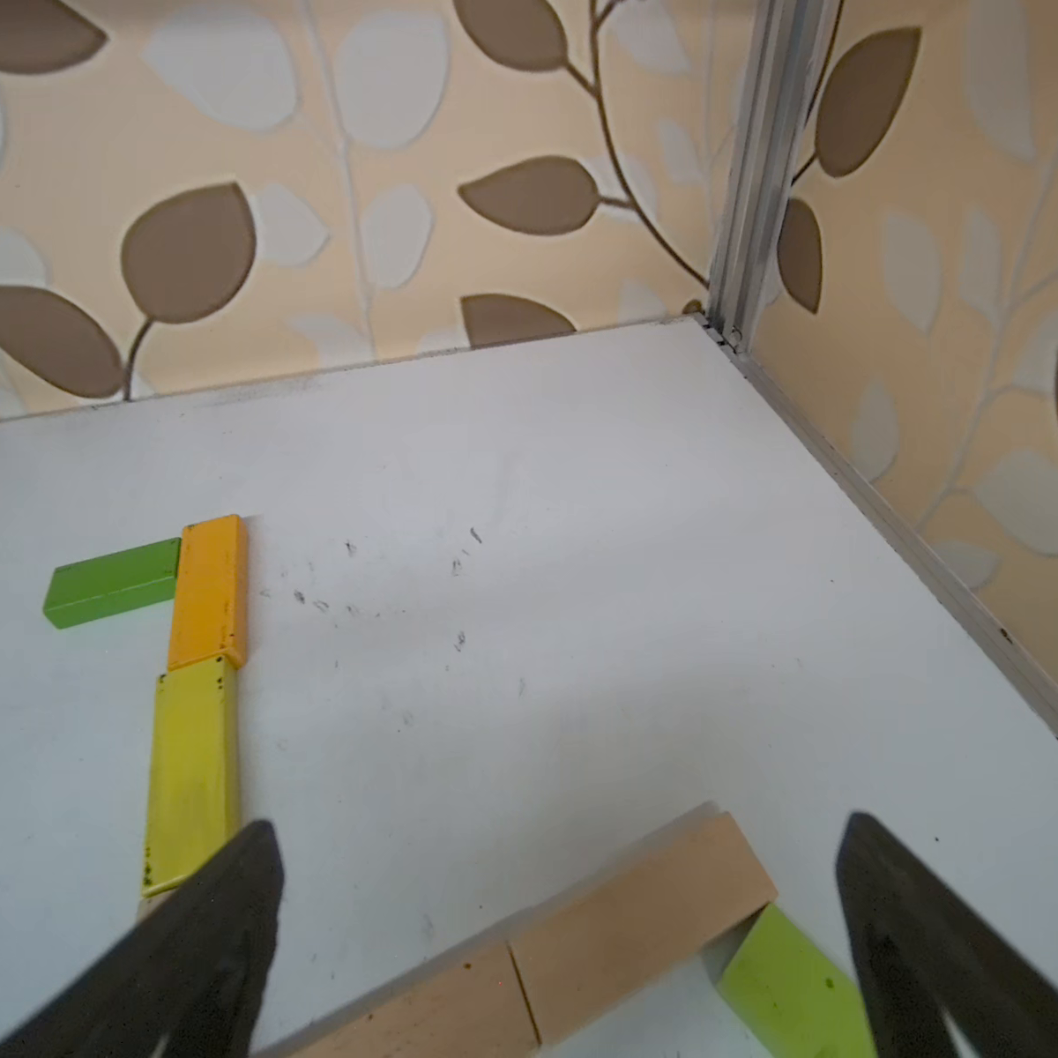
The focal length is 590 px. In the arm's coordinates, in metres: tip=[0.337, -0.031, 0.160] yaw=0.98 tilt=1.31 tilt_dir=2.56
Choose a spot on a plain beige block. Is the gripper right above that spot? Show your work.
Plain beige block: pixel (693, 887)
Going straight down, the gripper lands at: (562, 1042)
Error right in the picture ≈ 0.048 m
Error up in the picture ≈ 0.042 m
Picture right, in the arm's axes = (cos(yaw), sin(yaw)) = (cos(0.98), sin(0.98)) = (0.557, 0.830)
Picture up, in the arm's axes = (-sin(yaw), cos(yaw)) = (-0.830, 0.557)
Move = error right × picture right + error up × picture up = 0.048 × (0.557, 0.830) + 0.042 × (-0.830, 0.557) = (-0.008, 0.063) m
New position = tip + move = (0.337, -0.031) + (-0.008, 0.063) = (0.329, 0.032) m
Distance to move = √((-0.008)² + 0.063²) = 0.064 m
Lined up (within 0.02 m)? 0.064 ≥ 0.02, so no
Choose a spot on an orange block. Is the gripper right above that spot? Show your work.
Orange block: pixel (211, 607)
Going straight down, the gripper lands at: (562, 1042)
Error right in the picture ≈ -0.172 m
Error up in the picture ≈ 0.154 m
Picture right, in the arm's axes = (cos(yaw), sin(yaw)) = (cos(0.98), sin(0.98)) = (0.557, 0.830)
Picture up, in the arm's axes = (-sin(yaw), cos(yaw)) = (-0.830, 0.557)
Move = error right × picture right + error up × picture up = -0.172 × (0.557, 0.830) + 0.154 × (-0.830, 0.557) = (-0.224, -0.057) m
New position = tip + move = (0.337, -0.031) + (-0.224, -0.057) = (0.113, -0.088) m
Distance to move = √((-0.224)² + (-0.057)²) = 0.231 m
Lined up (within 0.02 m)? 0.231 ≥ 0.02, so no
